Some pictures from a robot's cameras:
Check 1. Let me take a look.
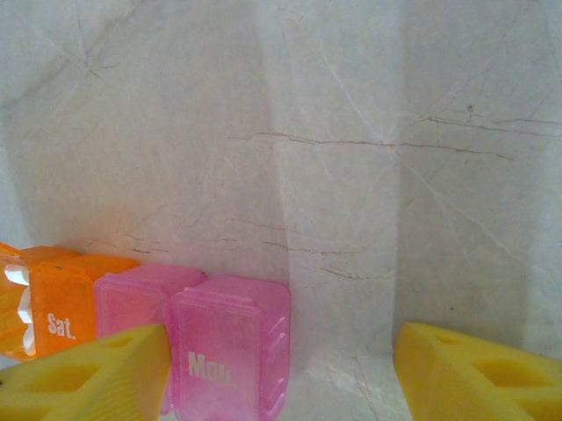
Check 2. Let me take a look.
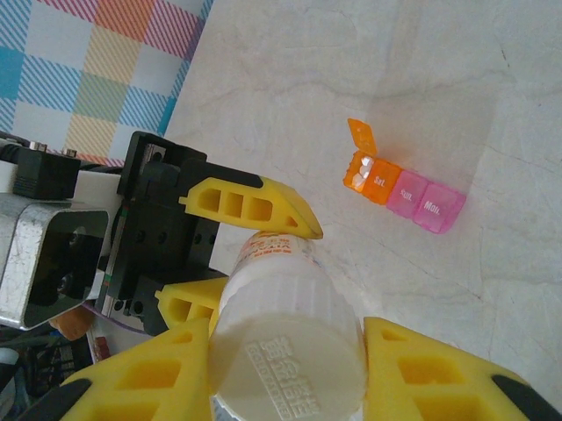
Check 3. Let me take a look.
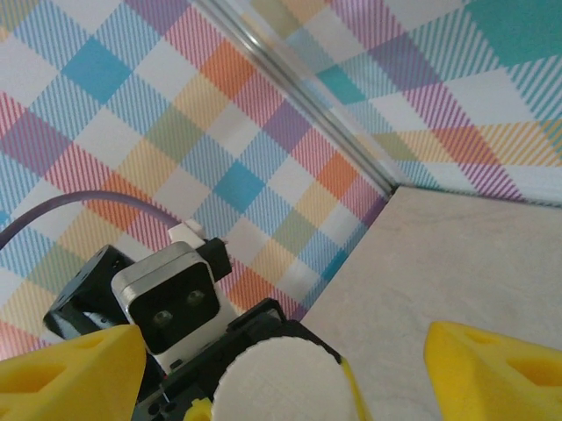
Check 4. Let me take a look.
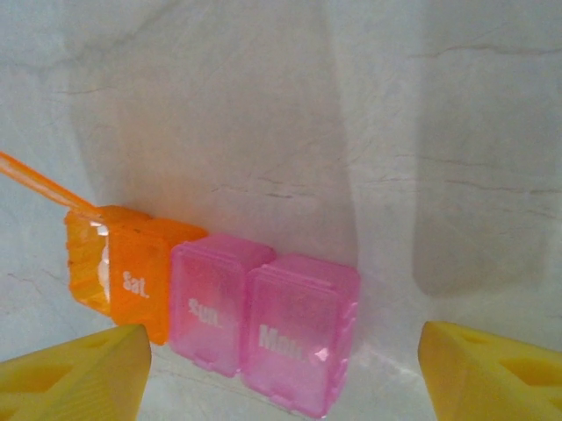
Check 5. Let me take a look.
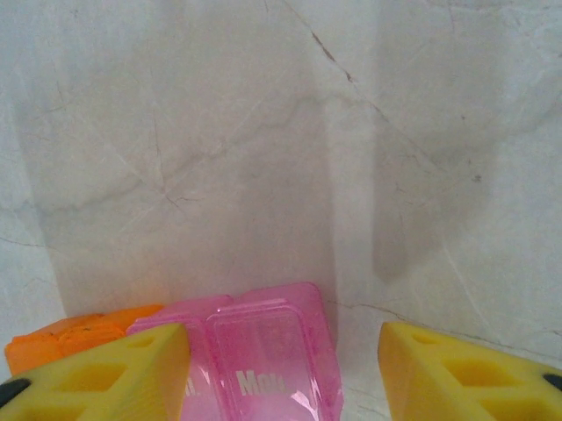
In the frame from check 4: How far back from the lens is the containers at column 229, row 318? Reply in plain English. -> The camera is 0.096 m from the containers at column 229, row 318.
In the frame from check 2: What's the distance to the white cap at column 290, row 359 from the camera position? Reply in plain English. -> I'd estimate 0.081 m.
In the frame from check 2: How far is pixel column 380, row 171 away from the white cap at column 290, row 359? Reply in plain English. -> It comes to 0.276 m.
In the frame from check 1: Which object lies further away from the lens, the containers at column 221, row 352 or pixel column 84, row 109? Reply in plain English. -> Pixel column 84, row 109, it's more distant.
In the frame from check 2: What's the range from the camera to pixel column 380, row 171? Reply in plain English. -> Close to 0.329 m.
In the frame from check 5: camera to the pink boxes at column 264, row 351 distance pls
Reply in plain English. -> 0.087 m from the camera.
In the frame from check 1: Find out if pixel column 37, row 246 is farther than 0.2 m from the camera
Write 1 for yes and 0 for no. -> 0
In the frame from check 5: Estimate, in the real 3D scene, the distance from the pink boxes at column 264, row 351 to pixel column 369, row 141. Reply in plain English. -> Looks like 0.062 m.
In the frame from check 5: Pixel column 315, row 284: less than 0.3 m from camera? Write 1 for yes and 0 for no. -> 1
